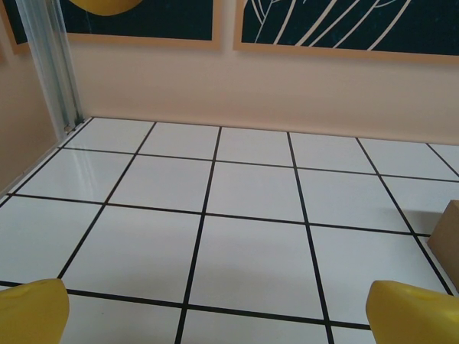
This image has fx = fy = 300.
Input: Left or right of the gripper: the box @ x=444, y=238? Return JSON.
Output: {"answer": "right"}
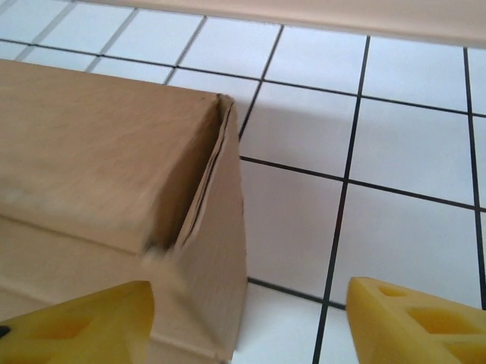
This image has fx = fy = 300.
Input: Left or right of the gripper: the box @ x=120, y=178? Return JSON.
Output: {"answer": "left"}
